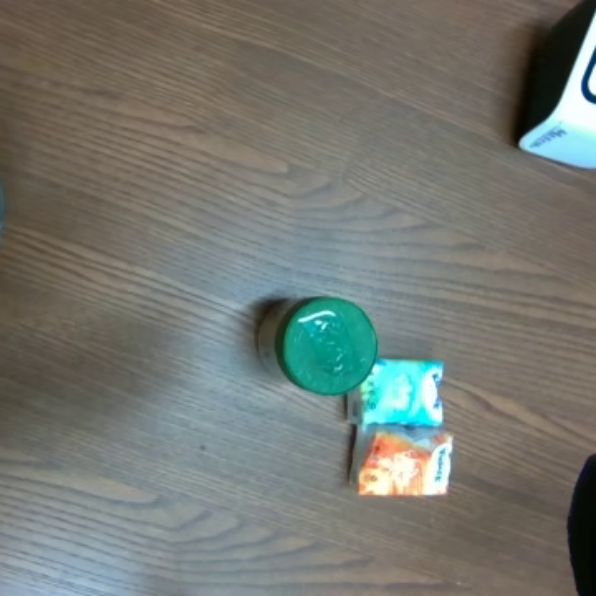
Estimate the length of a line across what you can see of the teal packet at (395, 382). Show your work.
Actual size ≈ 4.8 cm
Edge pixels: (394, 423), (396, 360)
Apparent size = √((396 - 394)² + (423 - 360)²) = 63 px
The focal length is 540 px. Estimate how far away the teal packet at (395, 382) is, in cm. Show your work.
Distance = focal length · actual size / apparent size = 540 · 4.8 / 63 = 41.1 cm
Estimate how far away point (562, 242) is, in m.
0.479
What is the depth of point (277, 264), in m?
0.437
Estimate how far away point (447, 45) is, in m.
0.467
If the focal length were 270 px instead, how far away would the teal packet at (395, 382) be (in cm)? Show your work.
Distance = focal length · actual size / apparent size = 270 · 4.8 / 63 = 20.6 cm
